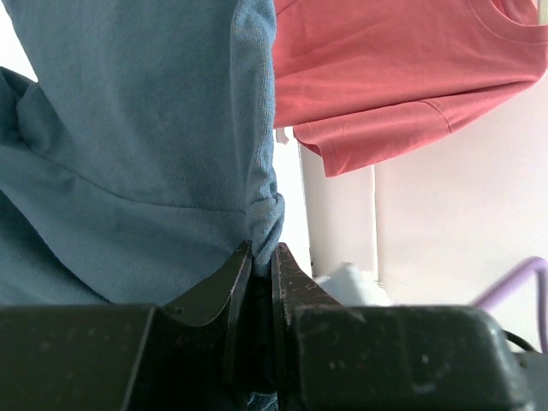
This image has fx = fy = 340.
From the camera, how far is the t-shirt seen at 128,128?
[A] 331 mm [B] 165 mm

[B]

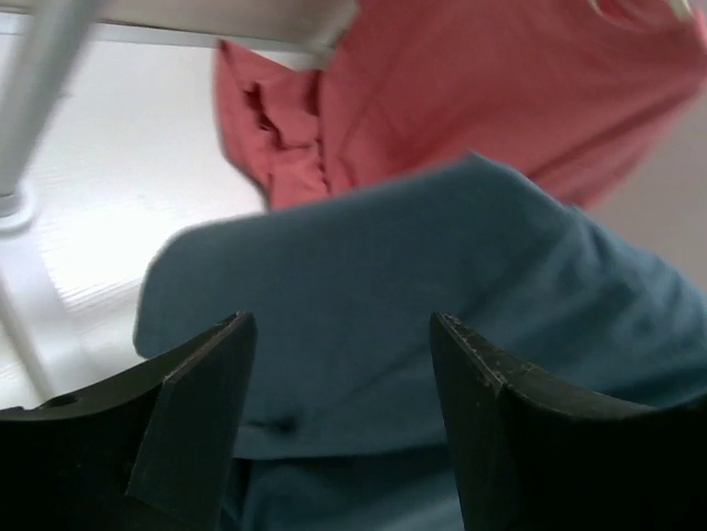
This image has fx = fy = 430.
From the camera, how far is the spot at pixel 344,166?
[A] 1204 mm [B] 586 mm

[B]

